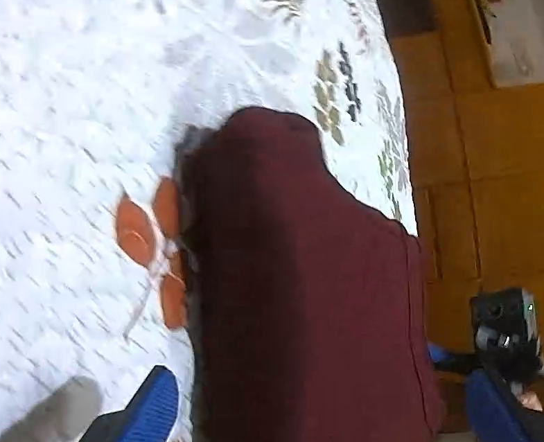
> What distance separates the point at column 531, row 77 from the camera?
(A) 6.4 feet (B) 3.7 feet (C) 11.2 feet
A
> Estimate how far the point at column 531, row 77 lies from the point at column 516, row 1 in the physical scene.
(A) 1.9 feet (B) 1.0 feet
A
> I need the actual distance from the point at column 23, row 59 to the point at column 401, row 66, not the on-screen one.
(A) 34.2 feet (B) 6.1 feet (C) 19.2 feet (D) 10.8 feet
B
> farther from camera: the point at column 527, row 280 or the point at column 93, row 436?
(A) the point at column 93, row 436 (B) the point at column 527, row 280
B
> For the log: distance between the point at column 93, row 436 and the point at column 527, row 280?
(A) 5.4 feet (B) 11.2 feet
A
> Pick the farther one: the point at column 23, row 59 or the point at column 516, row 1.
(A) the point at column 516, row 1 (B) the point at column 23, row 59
A
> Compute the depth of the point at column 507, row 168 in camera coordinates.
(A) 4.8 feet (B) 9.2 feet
A
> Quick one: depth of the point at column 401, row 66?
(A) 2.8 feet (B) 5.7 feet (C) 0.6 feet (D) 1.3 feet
B
